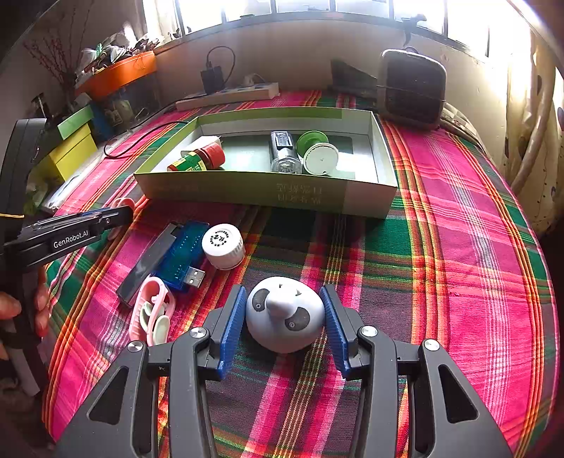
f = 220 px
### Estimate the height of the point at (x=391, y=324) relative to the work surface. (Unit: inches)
approx. 0.0 in

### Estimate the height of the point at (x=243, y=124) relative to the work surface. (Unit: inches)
approx. 0.7 in

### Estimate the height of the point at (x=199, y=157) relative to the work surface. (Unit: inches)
approx. 1.2 in

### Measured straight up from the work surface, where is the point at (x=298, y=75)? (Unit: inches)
approx. 1.4 in

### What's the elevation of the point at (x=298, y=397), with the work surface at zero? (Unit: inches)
approx. 0.0 in

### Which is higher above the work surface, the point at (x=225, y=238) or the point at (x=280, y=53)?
the point at (x=280, y=53)

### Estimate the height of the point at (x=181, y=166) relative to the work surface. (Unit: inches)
approx. 1.3 in

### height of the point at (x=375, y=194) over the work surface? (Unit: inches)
approx. 1.0 in

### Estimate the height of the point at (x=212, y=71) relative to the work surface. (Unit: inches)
approx. 3.2 in

